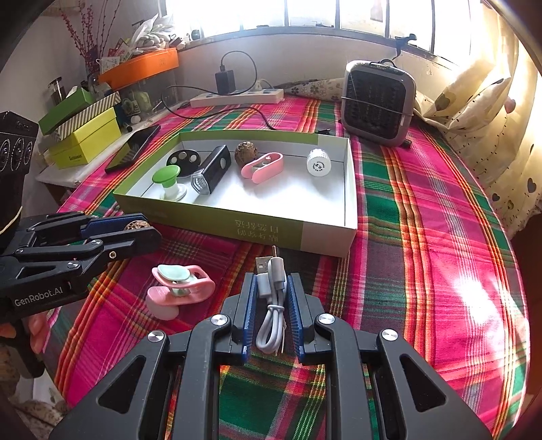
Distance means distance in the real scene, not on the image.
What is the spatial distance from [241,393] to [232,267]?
0.094m

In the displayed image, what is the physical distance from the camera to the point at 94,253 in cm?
8.5

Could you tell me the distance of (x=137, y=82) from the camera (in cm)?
41.1

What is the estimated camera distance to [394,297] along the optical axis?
0.431 feet

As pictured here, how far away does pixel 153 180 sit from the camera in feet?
0.630

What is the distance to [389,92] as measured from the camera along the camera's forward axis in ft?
0.710

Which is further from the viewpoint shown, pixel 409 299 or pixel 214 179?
pixel 214 179

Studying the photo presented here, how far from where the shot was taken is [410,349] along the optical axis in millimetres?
54

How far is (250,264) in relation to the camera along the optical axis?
161 mm

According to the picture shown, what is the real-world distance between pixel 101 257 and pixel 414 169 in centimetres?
35.8

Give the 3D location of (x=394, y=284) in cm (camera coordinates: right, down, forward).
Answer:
(9.8, 4.5, 13.8)

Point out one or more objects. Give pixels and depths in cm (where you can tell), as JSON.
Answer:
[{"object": "pink clip", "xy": [178, 288], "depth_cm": 11.3}, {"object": "plaid cloth", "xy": [423, 237], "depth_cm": 16.4}, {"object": "white USB cable", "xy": [273, 305]}]

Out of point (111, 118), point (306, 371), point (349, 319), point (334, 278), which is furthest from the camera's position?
point (111, 118)

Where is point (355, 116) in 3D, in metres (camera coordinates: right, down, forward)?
(0.138, -0.176, 0.279)

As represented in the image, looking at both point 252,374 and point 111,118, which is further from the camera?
point 111,118

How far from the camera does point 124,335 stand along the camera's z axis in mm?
118

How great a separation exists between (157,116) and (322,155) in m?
0.565

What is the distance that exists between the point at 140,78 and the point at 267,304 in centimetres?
64.9
